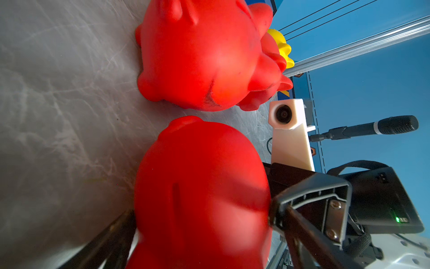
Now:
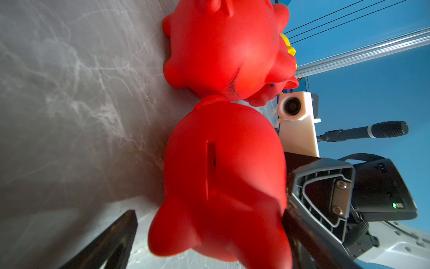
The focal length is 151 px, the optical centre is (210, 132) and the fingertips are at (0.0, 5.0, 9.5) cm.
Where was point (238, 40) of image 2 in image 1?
[208, 49]
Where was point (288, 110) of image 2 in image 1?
[280, 118]
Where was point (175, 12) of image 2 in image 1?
[143, 22]
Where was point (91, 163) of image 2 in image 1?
[45, 199]
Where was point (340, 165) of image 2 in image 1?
[333, 183]
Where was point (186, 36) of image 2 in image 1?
[153, 46]
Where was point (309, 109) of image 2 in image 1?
[301, 117]
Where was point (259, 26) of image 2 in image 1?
[230, 33]
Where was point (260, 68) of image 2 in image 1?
[238, 78]
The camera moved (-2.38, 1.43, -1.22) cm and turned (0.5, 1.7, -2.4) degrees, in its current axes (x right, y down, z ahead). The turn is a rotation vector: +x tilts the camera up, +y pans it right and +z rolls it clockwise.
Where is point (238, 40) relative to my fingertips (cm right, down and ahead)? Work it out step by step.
Same point in image 1: (208, 49)
Lens distortion: small
Corrected for the turn = (208, 49) rotated by (-0.5, -1.7, 2.4) degrees = (207, 51)
Disparity in x = 207 - 238 = -31 px
Pixels from centre = 207 - 210 = -3 px
Depth = (focal length * move right - pixels from centre * move ahead) / disparity = (151 * (-2.38) - (-3) * (-1.22)) / (-31) = (-359.38 - 3.66) / (-31) = -363.04 / (-31) = 11.7 cm
Right of the camera ≈ 2.2 cm
Down from the camera ≈ -6.7 cm
From the fingertips = (right, down, depth) - fingertips = (2.2, -6.7, 11.7) - (0.0, 5.0, 9.5) = (2.2, -11.7, 2.2) cm
Would closing now pinch that exact spot? no
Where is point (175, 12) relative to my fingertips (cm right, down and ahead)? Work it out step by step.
Same point in image 1: (143, 22)
Lens distortion: small
Corrected for the turn = (143, 22) rotated by (-0.5, -1.7, 2.4) degrees = (143, 20)
Disparity in x = 143 - 175 = -32 px
Pixels from centre = 143 - 210 = -67 px
Depth = (focal length * move right - pixels from centre * move ahead) / disparity = (151 * (-2.38) - (-67) * (-1.22)) / (-32) = (-359.38 - 81.74) / (-32) = -441.12 / (-32) = 13.8 cm
Right of the camera ≈ -3.2 cm
Down from the camera ≈ -10.3 cm
From the fingertips = (right, down, depth) - fingertips = (-3.2, -10.3, 13.8) - (0.0, 5.0, 9.5) = (-3.2, -15.3, 4.3) cm
Would closing now pinch that exact spot? no
